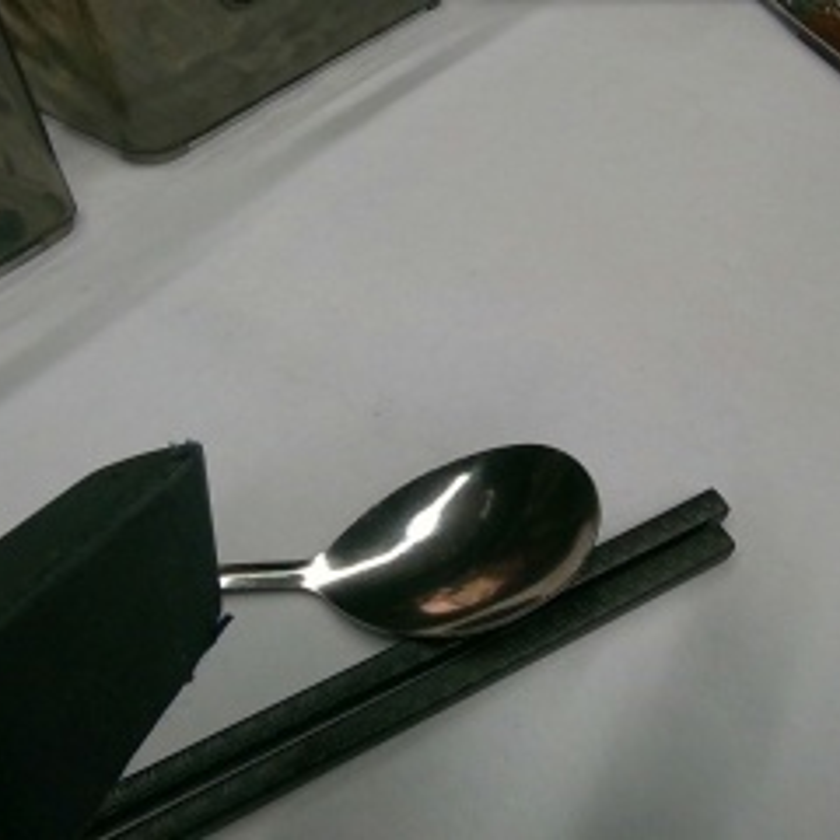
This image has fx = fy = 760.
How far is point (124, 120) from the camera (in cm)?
20.1
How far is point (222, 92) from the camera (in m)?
0.22
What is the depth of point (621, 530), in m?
0.15
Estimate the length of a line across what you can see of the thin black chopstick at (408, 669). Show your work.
Real span ≈ 1.3 cm
Opposite edges: (396, 644), (430, 713)
Span in the image = √((430 − 396)² + (713 − 644)²) = 77 px
